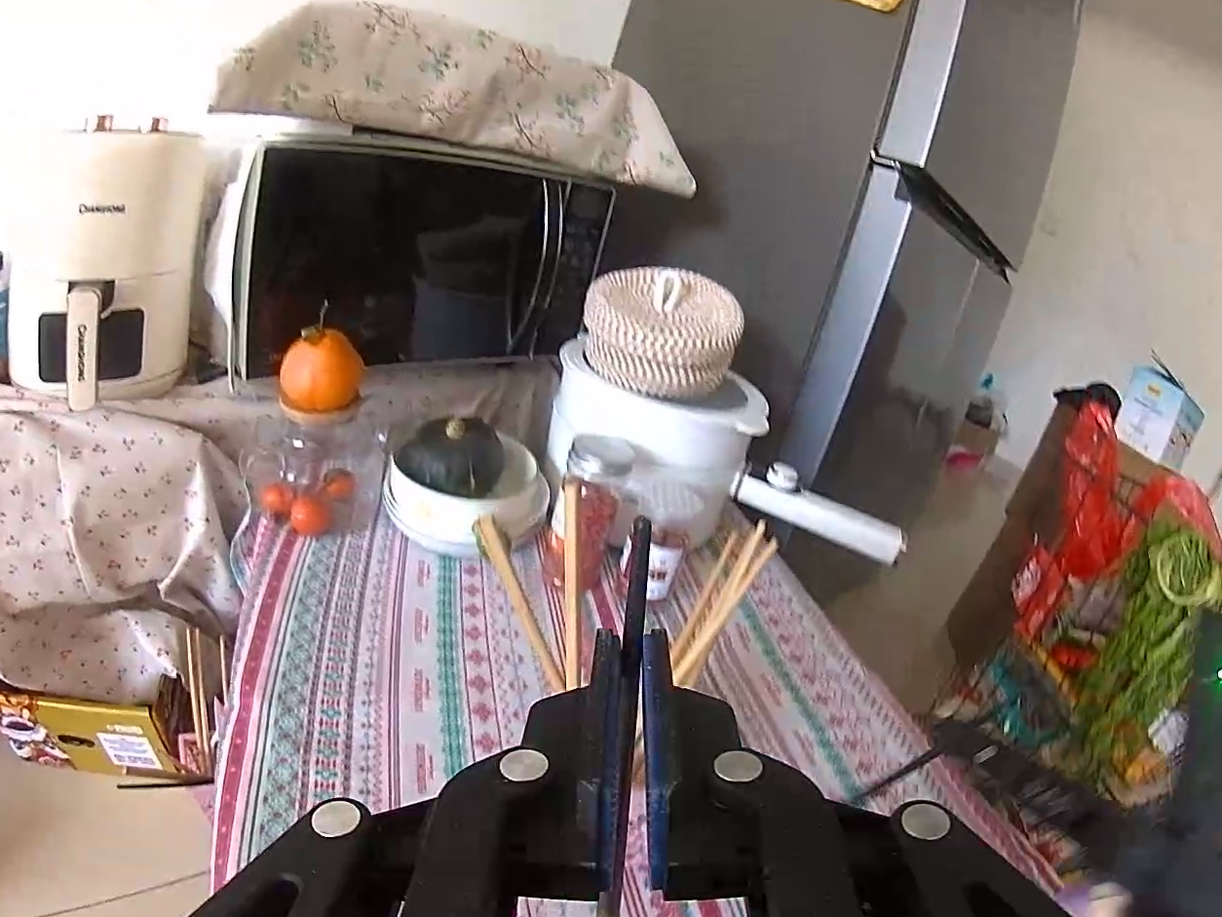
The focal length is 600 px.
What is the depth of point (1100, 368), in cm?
211.3
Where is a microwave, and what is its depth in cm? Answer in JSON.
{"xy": [427, 248], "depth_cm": 58.0}
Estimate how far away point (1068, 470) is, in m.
0.477
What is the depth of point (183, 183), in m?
0.417
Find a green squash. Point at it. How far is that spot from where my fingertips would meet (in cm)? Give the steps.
Where the fingertips would meet: pixel (633, 658), depth ≈ 13.1 cm
Green squash: pixel (453, 456), depth ≈ 55.0 cm
Forward = object depth - fingertip depth = 55.0 - 13.1 = 41.9 cm
Right of the fingertips ≈ -17.1 cm
Down from the fingertips ≈ -7.7 cm
Distance = sqrt(forward^2 + right^2 + down^2) = sqrt(41.9^2 + (-17.1)^2 + (-7.7)^2) = 45.9 cm
